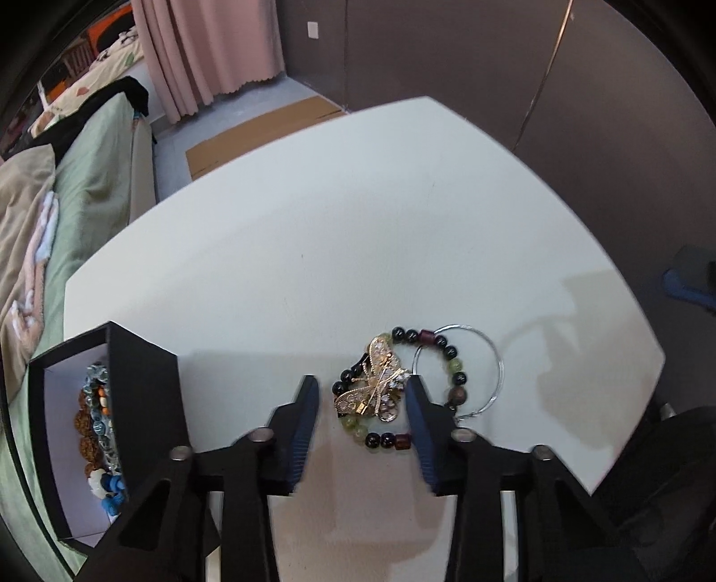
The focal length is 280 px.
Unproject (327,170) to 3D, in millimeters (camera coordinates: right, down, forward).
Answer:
(-25, -106, 188)

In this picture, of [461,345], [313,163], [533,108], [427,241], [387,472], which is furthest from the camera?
[533,108]

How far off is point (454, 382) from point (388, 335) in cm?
4.2

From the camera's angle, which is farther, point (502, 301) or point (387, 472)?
point (502, 301)

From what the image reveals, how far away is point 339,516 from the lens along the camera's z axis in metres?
0.108

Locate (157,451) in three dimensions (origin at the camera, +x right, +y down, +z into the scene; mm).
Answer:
(-91, 63, 86)

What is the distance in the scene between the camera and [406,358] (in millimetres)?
139

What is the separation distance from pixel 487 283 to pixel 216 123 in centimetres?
143.0

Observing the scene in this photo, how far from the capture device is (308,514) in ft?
0.355

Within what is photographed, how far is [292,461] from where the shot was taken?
0.238ft

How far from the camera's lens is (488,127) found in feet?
1.639

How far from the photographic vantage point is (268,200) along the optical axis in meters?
0.178

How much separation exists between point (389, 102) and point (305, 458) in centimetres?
99.1

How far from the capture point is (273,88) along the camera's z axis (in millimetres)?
1093

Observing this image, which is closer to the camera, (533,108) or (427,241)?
(427,241)

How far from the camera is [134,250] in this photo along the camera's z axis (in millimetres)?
166

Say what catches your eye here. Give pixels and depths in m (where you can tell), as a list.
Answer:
- white table (358, 215): 0.172 m
- beaded bracelet (441, 381)
- gold butterfly brooch (374, 391): 0.130 m
- black box (148, 394): 0.097 m
- wire hoop (497, 358)

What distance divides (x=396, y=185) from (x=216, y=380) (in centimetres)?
17.2
